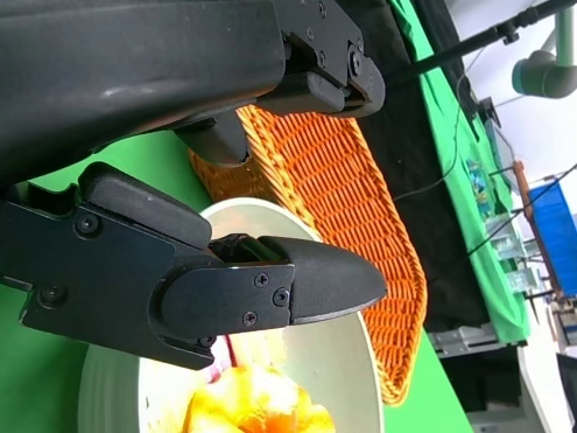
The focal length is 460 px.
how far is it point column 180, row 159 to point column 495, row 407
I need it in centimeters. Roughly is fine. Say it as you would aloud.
One hundred forty-two centimetres.

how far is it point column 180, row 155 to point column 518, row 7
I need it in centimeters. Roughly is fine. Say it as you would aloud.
One hundred sixty-two centimetres.

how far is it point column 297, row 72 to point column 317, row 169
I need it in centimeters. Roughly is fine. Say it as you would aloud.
Thirty-six centimetres.

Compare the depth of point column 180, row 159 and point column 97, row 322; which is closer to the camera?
Point column 97, row 322.

